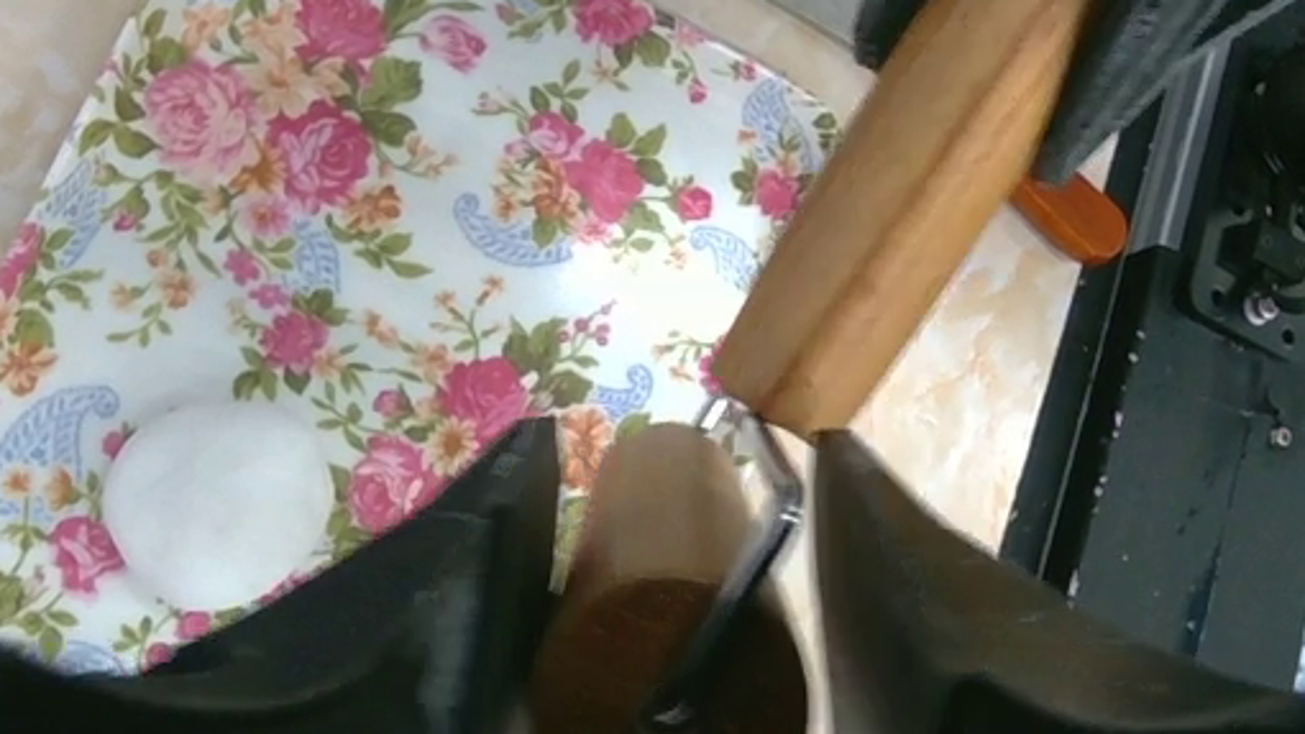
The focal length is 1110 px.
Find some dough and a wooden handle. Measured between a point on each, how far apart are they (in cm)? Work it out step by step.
Dough: pixel (218, 499), depth: about 27.7 cm
Wooden handle: pixel (927, 167), depth: about 15.2 cm
Gap in the image plane: about 16.4 cm
Depth gap = 27.7 - 15.2 = 12.5 cm
Straight-line distance = sqrt(gap in the image plane^2 + depth gap^2) = sqrt(16.4^2 + 12.5^2) = 20.6 cm
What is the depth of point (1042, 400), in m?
0.418
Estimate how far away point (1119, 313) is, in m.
0.436
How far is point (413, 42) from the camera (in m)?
0.335
